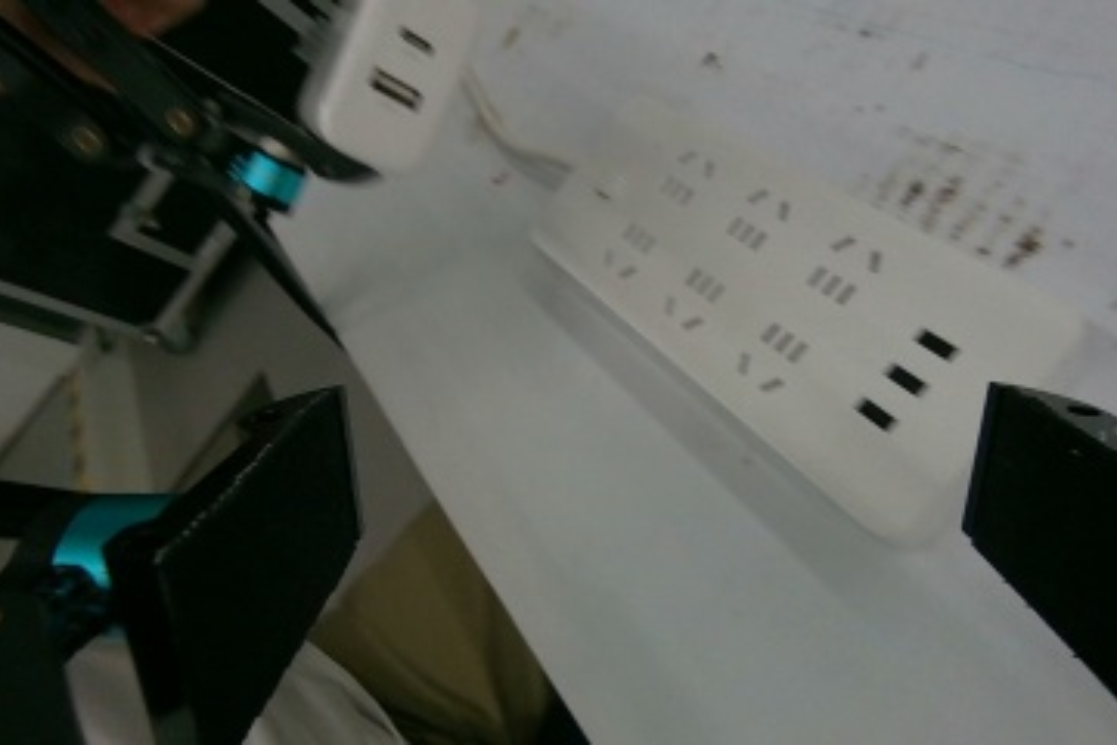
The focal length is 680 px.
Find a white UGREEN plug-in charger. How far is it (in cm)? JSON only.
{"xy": [395, 48], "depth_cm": 17.1}
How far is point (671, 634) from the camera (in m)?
0.253
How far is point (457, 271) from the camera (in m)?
0.393
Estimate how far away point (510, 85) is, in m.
0.425
